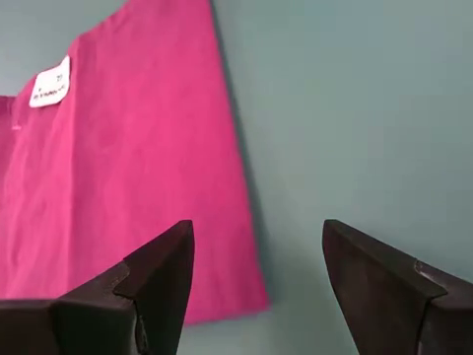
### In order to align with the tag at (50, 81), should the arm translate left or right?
left

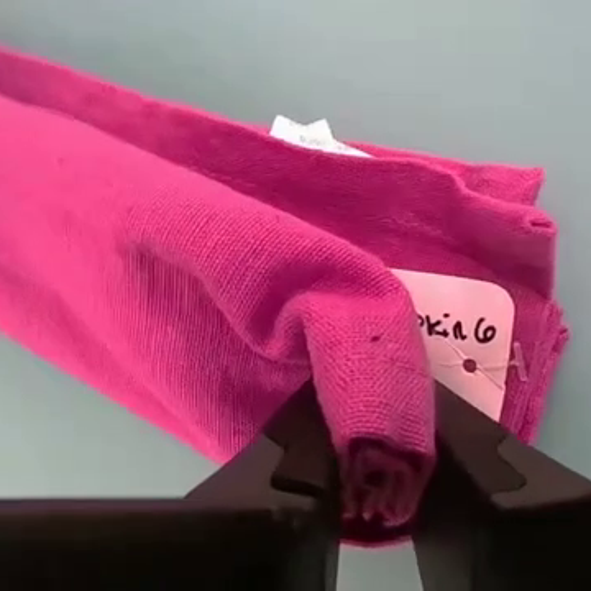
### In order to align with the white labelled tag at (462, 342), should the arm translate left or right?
right

